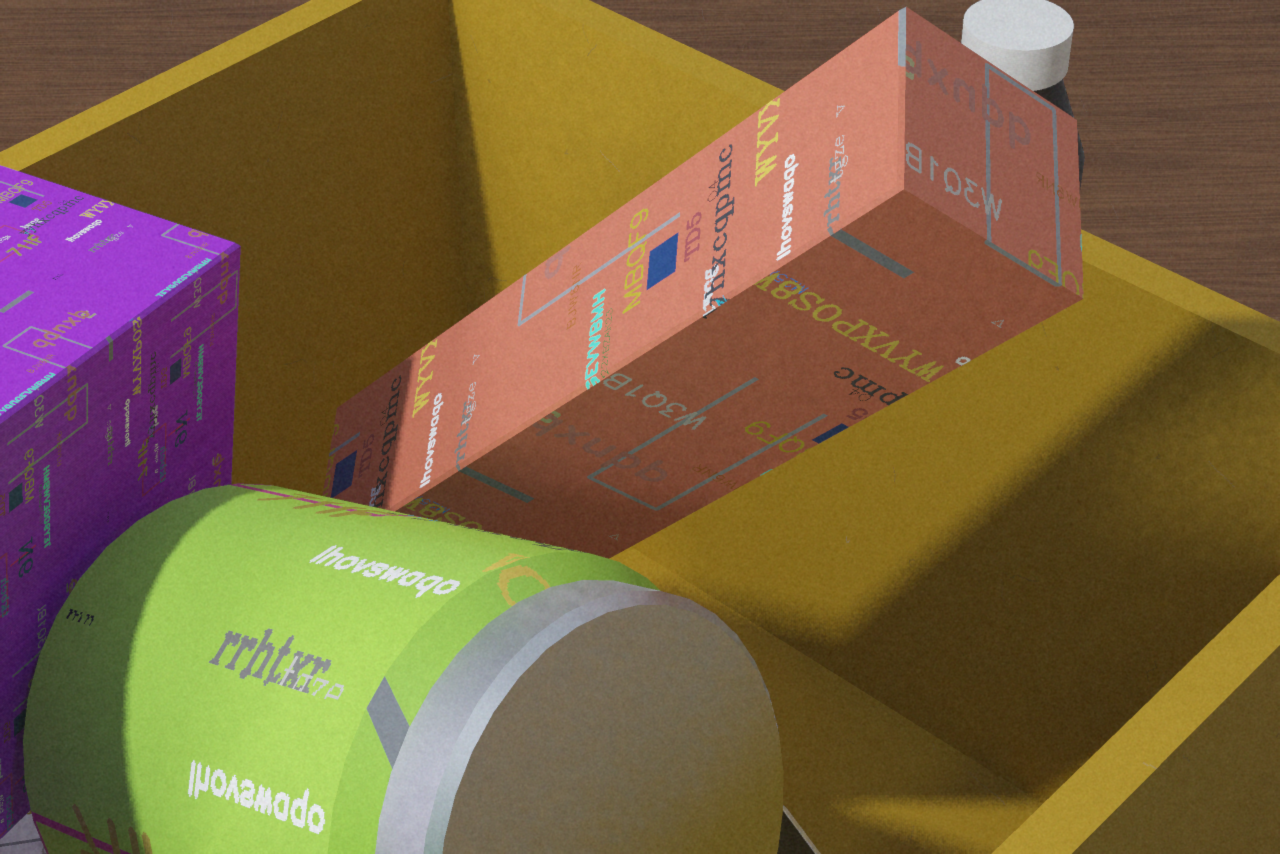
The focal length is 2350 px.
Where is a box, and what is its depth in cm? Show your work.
Pixel: (739, 305)
Endpoints: (626, 204), (801, 452)
Apparent size = √((801 - 626)² + (452 - 204)²) = 304 px
True size ≈ 5.7 cm
Depth = focal length × true size / apparent size = 2350 × 5.7 / 304 = 44.1 cm
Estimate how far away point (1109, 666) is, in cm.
56.4
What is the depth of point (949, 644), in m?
0.603
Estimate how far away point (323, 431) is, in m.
0.658
